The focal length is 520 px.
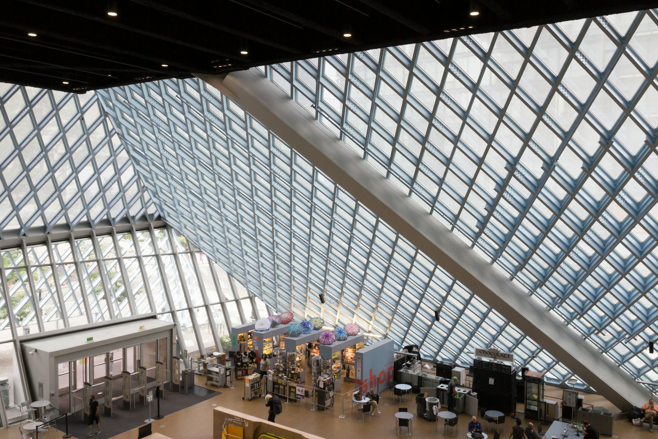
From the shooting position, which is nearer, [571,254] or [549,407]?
[571,254]

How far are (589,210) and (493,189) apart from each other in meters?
3.22

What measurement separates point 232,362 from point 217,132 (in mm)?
14295

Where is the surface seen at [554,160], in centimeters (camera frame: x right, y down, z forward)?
(708, -187, 1599)

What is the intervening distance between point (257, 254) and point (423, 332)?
12087mm

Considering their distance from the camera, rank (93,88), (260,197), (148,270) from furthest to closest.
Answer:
1. (148,270)
2. (260,197)
3. (93,88)

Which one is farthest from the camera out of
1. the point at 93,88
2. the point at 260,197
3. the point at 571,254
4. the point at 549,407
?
the point at 260,197

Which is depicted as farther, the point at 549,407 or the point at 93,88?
the point at 549,407

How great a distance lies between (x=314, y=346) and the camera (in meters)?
33.7

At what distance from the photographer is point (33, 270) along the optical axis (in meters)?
29.0

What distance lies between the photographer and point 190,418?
23.8 meters

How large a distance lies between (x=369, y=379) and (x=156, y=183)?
18006mm

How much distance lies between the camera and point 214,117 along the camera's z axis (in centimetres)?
2417

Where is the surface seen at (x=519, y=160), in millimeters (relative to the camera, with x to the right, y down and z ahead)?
(6236, -1929, 16723)

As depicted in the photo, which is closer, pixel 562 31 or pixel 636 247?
pixel 562 31

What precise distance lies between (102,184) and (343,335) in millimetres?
17080

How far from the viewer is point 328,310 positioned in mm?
35863

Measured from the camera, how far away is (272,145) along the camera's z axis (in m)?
23.8

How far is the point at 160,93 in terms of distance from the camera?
24.8 meters

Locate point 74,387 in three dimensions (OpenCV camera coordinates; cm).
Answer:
(-1244, 823, 2556)

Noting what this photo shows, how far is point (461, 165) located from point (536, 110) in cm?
411

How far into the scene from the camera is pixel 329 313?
36174mm

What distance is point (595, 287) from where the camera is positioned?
813 inches
